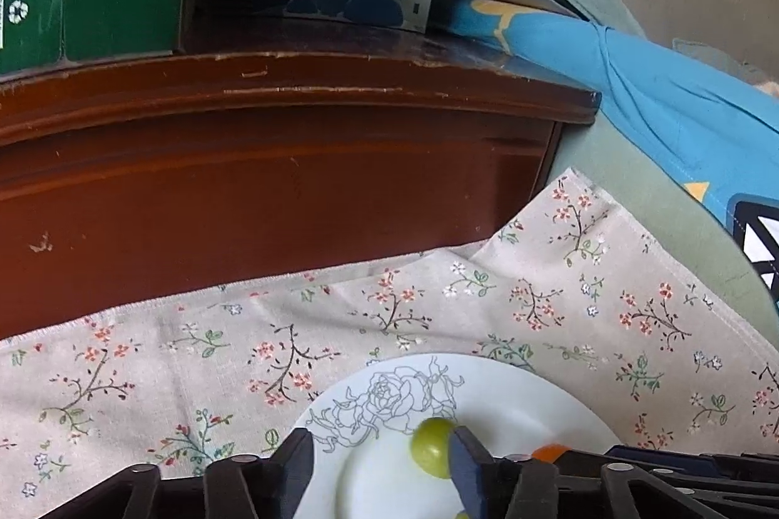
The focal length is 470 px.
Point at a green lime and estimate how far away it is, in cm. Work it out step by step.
Position in the image: (433, 446)
Endpoints: (427, 473), (435, 417)
Span in pixels = sqrt((435 - 427)^2 + (473 - 417)^2) = 57 px
Real span: about 2.8 cm
Depth = focal length * real span / span in pixels = 470 * 2.8 / 57 = 23.1 cm
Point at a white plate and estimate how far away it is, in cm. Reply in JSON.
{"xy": [519, 394], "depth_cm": 28.0}
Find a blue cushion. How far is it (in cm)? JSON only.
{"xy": [695, 138], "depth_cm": 25.5}
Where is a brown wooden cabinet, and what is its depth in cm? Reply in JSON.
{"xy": [233, 175], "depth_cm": 25.3}
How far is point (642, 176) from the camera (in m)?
0.30
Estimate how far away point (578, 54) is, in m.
0.33
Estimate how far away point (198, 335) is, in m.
0.27
